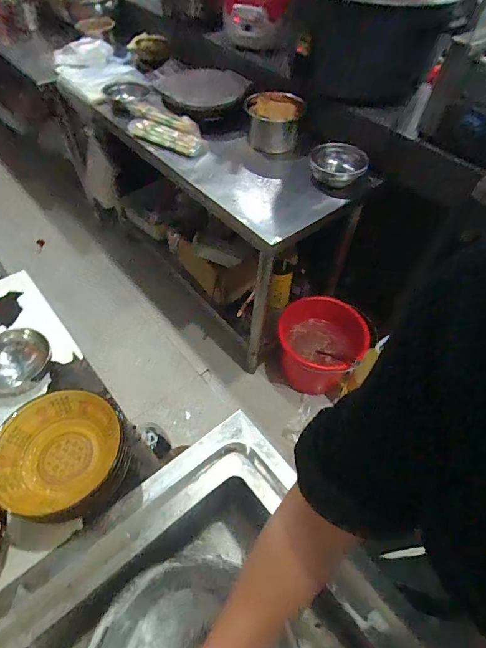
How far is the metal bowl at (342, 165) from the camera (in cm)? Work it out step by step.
Edges: (309, 165), (369, 165)
True size ≈ 17.2 cm
Size in pixels = 369 - 309 = 60 px
Focal length ≈ 380 px
Distance from the camera = focal length * true size / size in pixels = 380 * 17.2 / 60 = 108.9 cm
